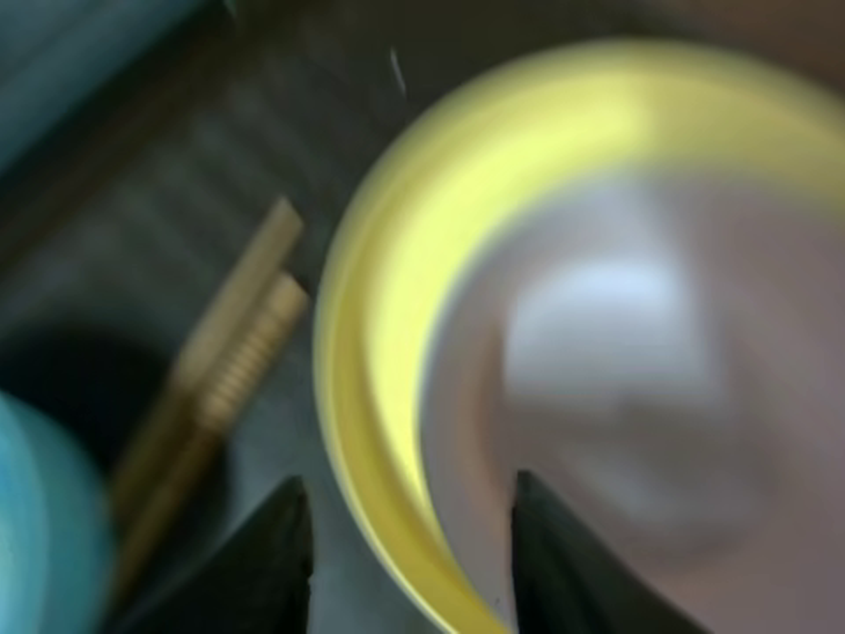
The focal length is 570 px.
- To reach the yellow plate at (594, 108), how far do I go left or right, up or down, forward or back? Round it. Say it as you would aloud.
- Six centimetres right, then six centimetres up, then twelve centimetres forward
